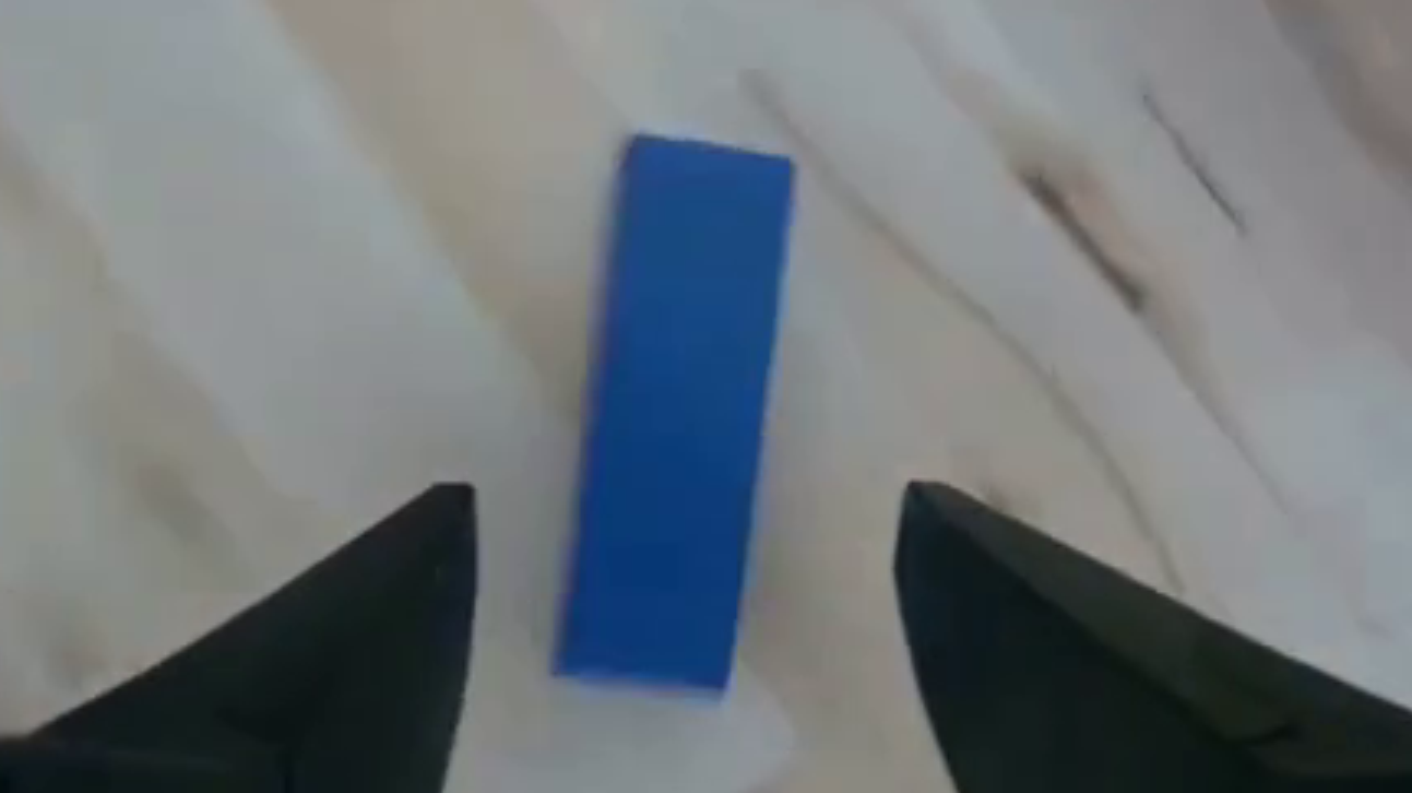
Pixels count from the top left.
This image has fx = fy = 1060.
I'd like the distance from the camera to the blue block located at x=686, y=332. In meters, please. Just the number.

0.149

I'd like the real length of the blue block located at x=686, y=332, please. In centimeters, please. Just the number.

7.7

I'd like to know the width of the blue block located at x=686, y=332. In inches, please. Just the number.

0.9

